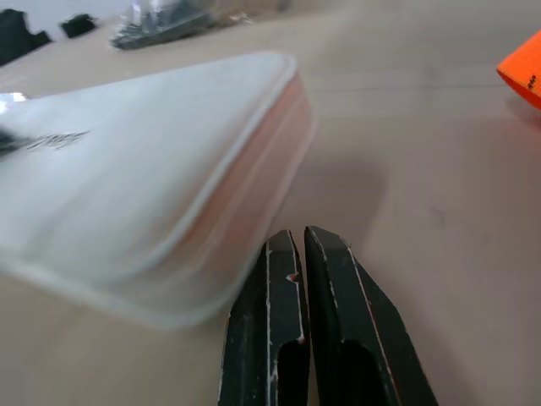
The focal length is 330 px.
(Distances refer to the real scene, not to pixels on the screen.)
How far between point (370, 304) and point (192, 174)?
0.164 feet

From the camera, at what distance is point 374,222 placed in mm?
113

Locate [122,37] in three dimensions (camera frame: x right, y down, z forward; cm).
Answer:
(-18.3, -21.0, 42.0)

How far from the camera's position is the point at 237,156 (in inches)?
3.30

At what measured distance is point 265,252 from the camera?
0.241 ft

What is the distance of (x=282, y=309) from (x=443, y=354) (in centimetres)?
4.4

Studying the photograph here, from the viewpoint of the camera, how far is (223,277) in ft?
0.249

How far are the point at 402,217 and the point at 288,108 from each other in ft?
0.171

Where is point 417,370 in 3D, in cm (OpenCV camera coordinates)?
(2.6, 2.8, 5.6)

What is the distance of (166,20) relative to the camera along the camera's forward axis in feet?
1.252

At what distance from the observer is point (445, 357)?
0.077 meters

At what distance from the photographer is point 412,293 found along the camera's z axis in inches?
3.57

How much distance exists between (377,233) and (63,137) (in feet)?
0.424

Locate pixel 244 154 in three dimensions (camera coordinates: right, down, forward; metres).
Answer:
(-0.006, -0.013, 0.087)

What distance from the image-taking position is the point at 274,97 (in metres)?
0.097

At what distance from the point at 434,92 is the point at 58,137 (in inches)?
6.85

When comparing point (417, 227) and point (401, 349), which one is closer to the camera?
point (401, 349)

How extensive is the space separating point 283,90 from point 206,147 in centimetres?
3.1

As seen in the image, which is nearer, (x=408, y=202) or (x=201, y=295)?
(x=201, y=295)

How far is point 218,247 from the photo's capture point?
7.5 cm

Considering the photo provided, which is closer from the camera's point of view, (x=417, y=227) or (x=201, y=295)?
(x=201, y=295)
